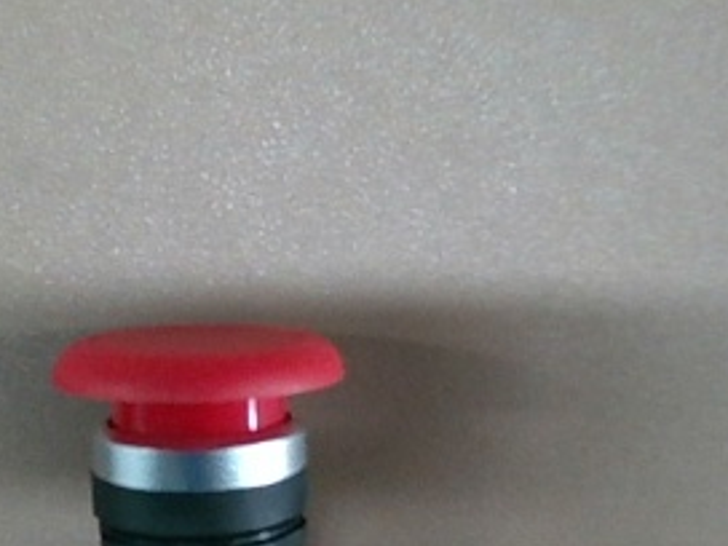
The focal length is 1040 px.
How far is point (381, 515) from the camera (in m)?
0.158
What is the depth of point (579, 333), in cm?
15.4
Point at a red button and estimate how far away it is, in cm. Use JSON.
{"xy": [188, 384], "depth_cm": 13.2}
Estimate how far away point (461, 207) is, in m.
0.154
